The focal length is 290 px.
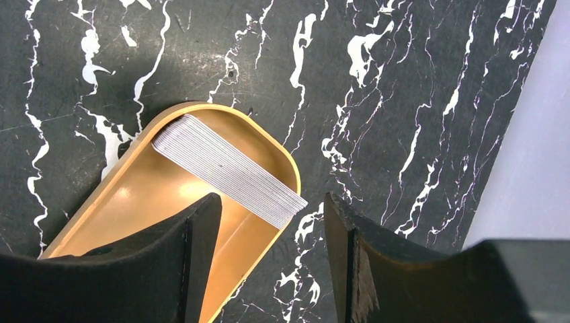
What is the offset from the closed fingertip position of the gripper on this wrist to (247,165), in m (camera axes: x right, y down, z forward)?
(-0.012, -0.017, 0.002)

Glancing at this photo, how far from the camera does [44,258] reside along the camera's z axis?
150mm

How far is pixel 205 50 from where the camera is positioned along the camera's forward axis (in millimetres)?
183

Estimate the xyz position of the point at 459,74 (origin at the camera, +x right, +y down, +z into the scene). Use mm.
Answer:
(171, -89, 284)

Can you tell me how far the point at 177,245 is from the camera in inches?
3.44

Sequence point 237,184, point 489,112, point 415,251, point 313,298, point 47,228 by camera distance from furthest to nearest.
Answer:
point 489,112, point 313,298, point 47,228, point 237,184, point 415,251

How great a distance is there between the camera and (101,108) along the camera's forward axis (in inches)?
6.62

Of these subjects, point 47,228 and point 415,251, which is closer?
point 415,251

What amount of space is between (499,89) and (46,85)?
39.9 cm

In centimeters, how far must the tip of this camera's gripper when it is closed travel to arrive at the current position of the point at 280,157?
3.9

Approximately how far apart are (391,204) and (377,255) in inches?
9.64

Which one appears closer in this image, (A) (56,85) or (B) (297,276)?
(A) (56,85)

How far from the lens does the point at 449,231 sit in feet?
1.153

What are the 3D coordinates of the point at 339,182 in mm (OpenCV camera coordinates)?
(47, 16, 258)

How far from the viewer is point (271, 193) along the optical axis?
16.2cm

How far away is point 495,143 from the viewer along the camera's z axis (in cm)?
34.1

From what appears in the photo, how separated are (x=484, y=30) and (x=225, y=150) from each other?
0.292 metres

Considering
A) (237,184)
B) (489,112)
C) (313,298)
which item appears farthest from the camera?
(489,112)

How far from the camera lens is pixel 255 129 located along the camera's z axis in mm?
170

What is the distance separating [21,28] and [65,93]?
34 mm

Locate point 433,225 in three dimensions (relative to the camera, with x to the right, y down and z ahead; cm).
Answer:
(17.0, 7.0, 33.4)

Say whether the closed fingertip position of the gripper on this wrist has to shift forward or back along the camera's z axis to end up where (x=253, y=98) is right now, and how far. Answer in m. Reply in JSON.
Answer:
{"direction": "forward", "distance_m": 0.055}

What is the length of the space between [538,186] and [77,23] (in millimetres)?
464

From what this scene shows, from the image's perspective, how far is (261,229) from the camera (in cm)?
20.2

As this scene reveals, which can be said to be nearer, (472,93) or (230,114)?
(230,114)

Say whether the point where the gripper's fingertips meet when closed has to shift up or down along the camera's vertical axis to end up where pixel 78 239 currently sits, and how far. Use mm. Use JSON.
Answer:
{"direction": "down", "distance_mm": 28}

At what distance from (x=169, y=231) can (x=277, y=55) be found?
0.152m
